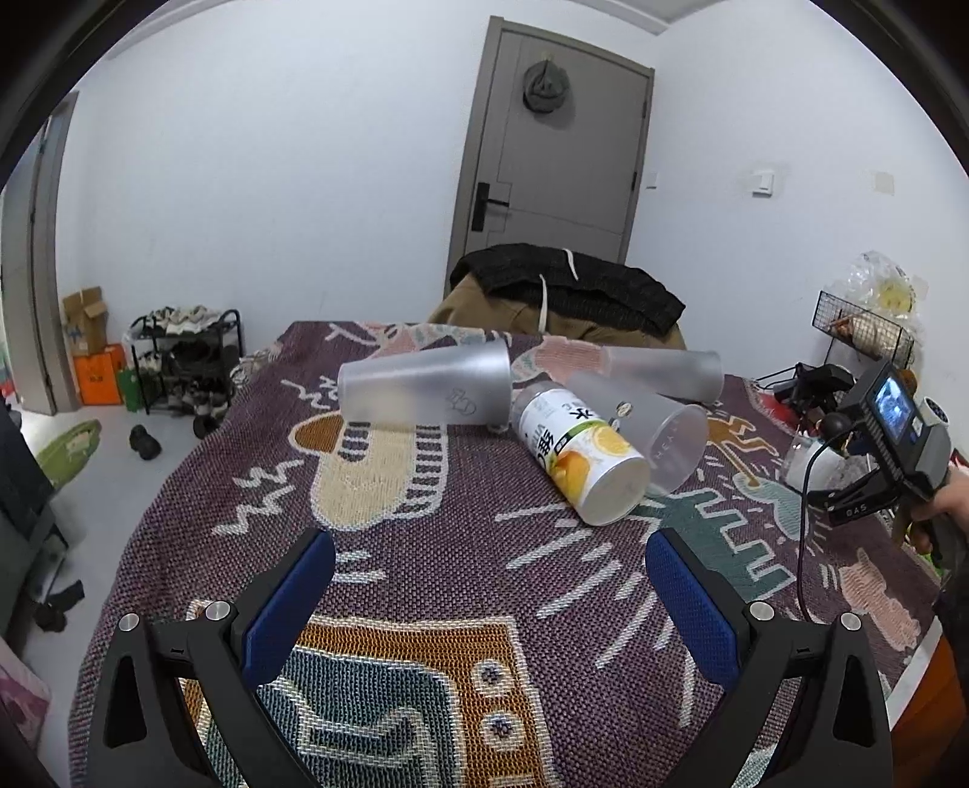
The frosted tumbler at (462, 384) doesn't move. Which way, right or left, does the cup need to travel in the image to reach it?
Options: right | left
left
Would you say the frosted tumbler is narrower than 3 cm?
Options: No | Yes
No
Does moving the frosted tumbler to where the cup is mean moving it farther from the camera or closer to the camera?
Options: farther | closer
farther
